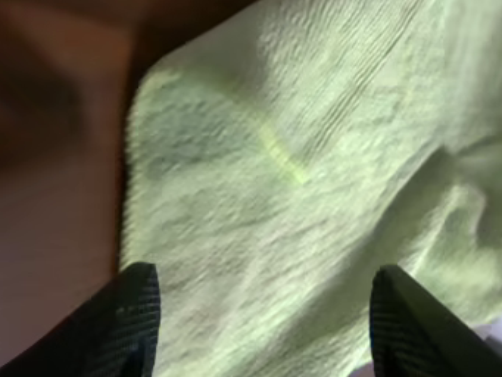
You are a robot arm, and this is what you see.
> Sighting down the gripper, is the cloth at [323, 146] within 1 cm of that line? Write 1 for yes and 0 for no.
0
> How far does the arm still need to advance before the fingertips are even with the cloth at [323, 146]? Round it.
Roughly 7 cm ahead of the tips.
